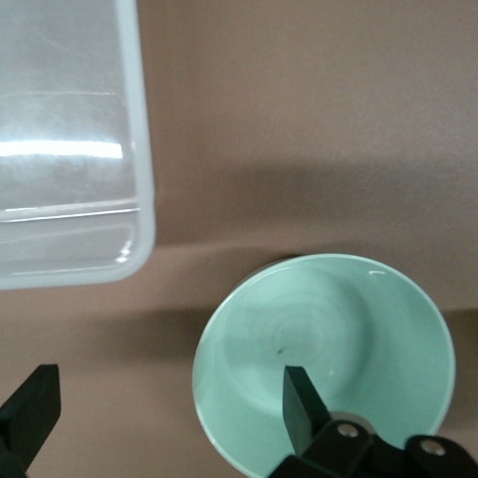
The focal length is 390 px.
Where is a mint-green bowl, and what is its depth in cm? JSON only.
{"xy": [342, 316], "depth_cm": 21.9}
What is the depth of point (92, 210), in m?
0.21
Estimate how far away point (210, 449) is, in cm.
23.7
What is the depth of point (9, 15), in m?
0.19
